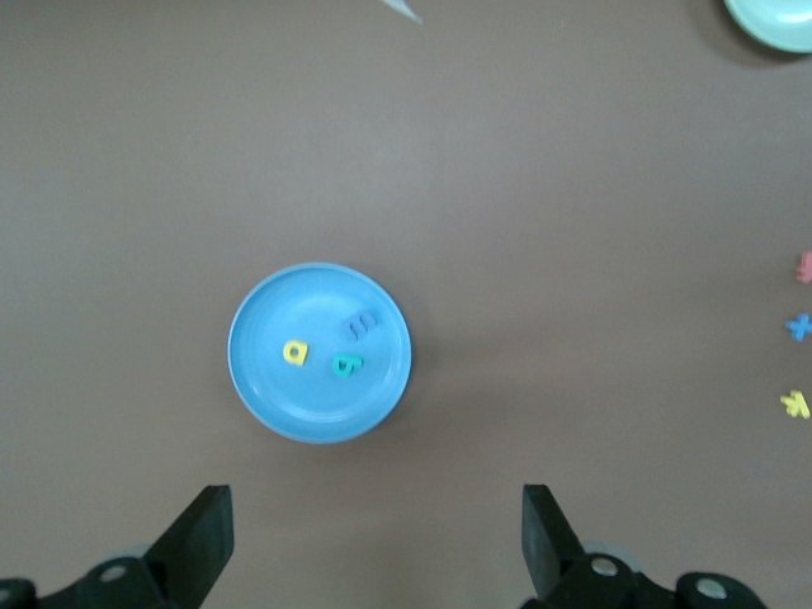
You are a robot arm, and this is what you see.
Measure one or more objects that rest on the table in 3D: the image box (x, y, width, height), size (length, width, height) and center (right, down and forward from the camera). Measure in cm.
1. blue plate: [228, 263, 183, 180]; [19.5, 19.3, 2.0]; [-9.4, 5.4, 54.7] cm

